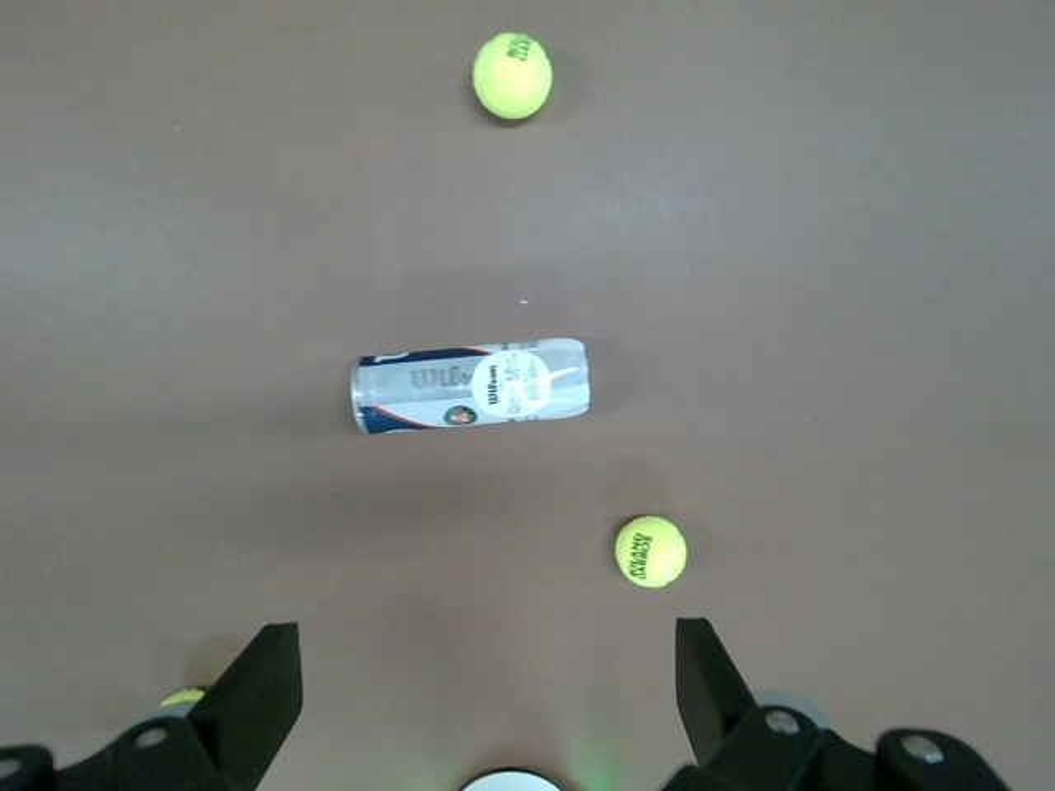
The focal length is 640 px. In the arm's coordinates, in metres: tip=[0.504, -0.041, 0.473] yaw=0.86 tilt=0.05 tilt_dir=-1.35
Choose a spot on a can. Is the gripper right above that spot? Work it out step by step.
Can: pixel (529, 379)
Where the gripper would land: (529, 391)
Offset right in the image ≈ 0.000 m
Offset up in the image ≈ 0.011 m
Image right, in the arm's axes = (cos(yaw), sin(yaw)) = (cos(0.86), sin(0.86)) = (0.652, 0.758)
Image up, in the arm's axes = (-sin(yaw), cos(yaw)) = (-0.758, 0.652)
Move = offset right × image right + offset up × image up = 0.000 × (0.652, 0.758) + 0.011 × (-0.758, 0.652) = (-0.008, 0.007) m
Target = tip + move = (0.504, -0.041) + (-0.008, 0.007) = (0.496, -0.034) m
Distance to move = √((-0.008)² + 0.007²) = 0.011 m
Lined up (within 0.02 m)? 0.011 < 0.02, so yes
